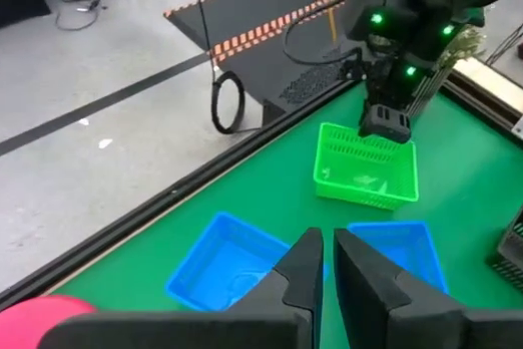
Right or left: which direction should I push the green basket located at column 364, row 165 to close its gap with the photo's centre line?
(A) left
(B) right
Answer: (A) left
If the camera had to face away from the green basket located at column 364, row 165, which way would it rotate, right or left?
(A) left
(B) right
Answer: (A) left
